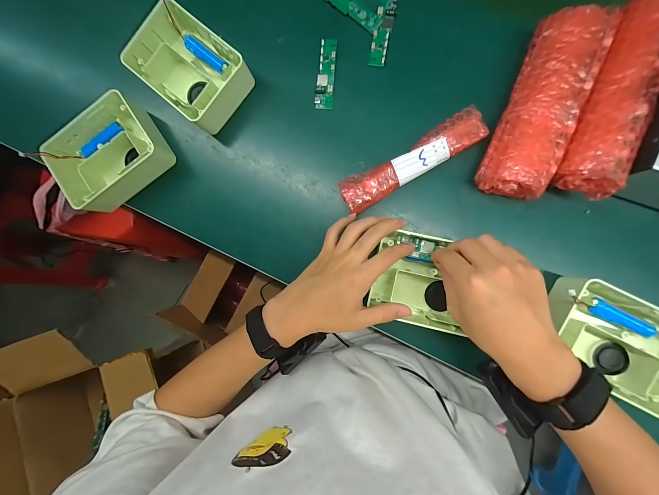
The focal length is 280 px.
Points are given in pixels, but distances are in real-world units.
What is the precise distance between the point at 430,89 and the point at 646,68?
0.207 m

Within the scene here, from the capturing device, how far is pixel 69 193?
0.371m

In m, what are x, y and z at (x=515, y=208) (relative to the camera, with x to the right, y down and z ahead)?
(0.239, -0.050, 0.359)

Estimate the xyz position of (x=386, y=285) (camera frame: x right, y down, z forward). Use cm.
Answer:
(7.6, 5.1, 37.6)

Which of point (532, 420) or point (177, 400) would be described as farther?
point (177, 400)

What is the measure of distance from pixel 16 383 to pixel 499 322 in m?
0.956

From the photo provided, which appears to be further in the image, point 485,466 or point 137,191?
point 137,191

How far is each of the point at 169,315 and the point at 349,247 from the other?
0.702 m

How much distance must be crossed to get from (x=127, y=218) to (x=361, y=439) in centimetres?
74.7

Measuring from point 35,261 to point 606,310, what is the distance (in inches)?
55.60

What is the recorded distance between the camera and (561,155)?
0.303m

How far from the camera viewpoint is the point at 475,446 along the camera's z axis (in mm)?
331

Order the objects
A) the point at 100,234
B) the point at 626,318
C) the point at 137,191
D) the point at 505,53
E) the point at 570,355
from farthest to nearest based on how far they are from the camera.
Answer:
the point at 100,234, the point at 137,191, the point at 505,53, the point at 626,318, the point at 570,355

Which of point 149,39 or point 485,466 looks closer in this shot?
point 485,466

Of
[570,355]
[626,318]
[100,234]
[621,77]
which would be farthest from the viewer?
[100,234]

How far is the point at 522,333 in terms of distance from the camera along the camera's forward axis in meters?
0.244

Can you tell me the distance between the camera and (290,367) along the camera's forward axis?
0.351 m

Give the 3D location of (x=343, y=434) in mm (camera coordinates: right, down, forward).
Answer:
(14, 188, 282)

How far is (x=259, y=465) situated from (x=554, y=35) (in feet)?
1.719

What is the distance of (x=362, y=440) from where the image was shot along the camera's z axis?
0.277m

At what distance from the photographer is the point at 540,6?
365 mm

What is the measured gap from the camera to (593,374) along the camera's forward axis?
9.30 inches

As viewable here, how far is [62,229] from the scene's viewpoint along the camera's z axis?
678 mm
